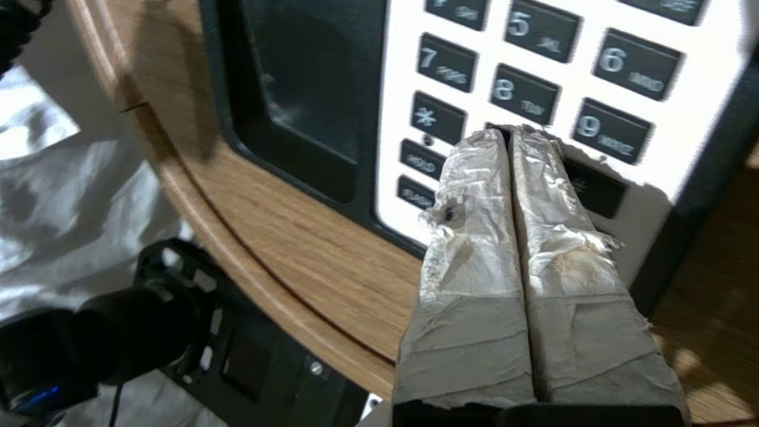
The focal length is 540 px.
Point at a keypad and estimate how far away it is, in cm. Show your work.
Position in the image: (540, 30)
Edges: (508, 17), (574, 41)
Apparent size = sqrt((574 - 508)^2 + (41 - 17)^2) = 70 px
Physical size: about 1.3 cm
Depth = focal length * physical size / apparent size = 540 * 1.3 / 70 = 10.0 cm
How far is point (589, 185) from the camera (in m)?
0.113
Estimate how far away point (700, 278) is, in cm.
14.9
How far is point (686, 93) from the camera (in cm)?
9.3
